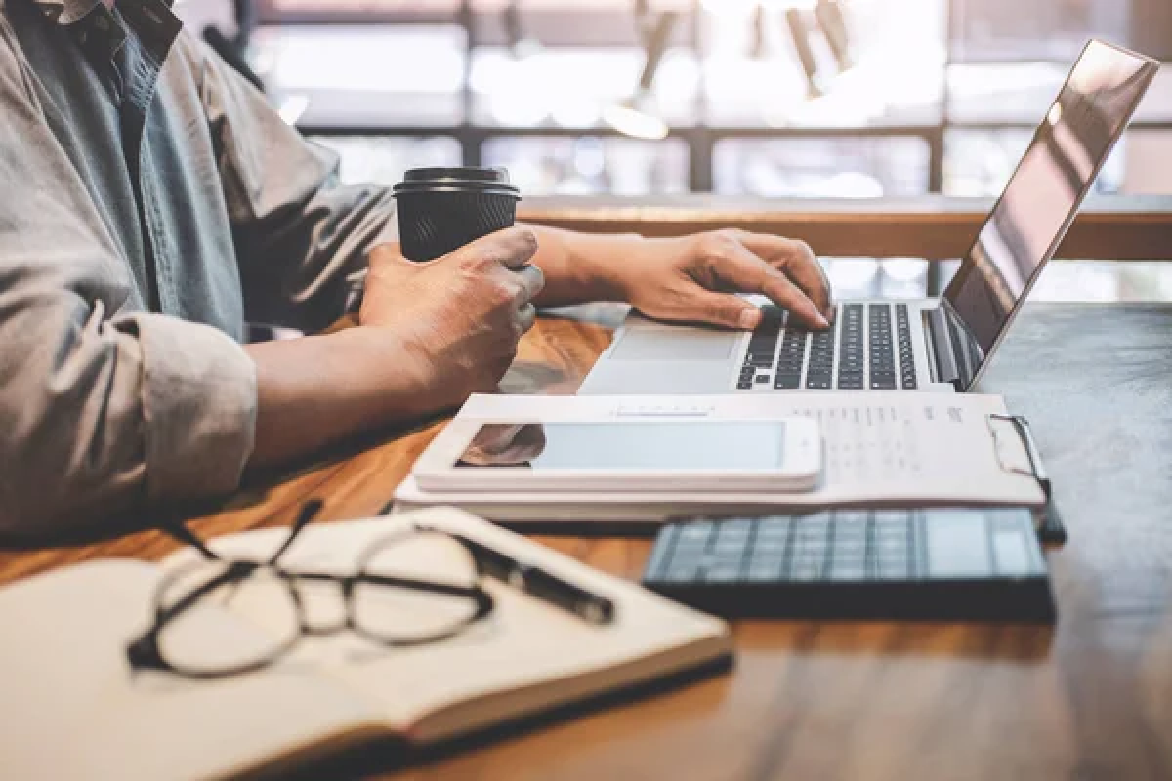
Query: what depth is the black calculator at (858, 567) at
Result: It's 78.4 centimeters away.
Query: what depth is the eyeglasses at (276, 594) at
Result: It's 76.7 centimeters away.
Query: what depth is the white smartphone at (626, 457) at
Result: It's 90.8 centimeters away.
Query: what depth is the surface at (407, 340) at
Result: It's 106.2 centimeters away.
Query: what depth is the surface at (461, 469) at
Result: It's 88.9 centimeters away.
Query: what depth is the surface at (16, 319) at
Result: It's 89.5 centimeters away.
